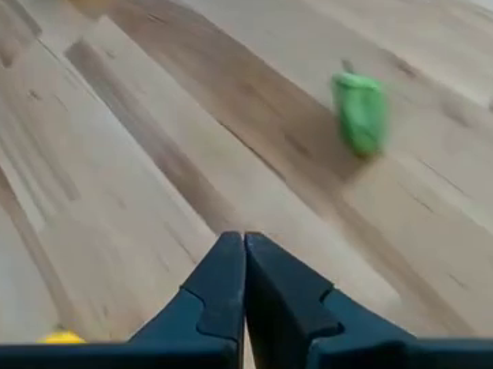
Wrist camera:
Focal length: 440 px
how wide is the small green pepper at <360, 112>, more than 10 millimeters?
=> yes
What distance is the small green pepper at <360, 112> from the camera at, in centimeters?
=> Maybe 20.2 centimeters.
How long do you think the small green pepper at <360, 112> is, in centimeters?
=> I'd put the small green pepper at <360, 112> at 4.1 centimeters.
